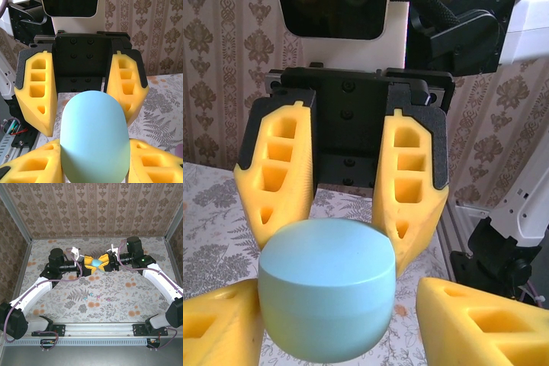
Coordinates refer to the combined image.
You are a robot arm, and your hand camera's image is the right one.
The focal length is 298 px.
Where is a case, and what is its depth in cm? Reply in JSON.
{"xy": [326, 298], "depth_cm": 6.8}
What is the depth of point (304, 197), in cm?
11.7
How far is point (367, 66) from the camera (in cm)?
14.6
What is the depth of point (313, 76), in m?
0.139
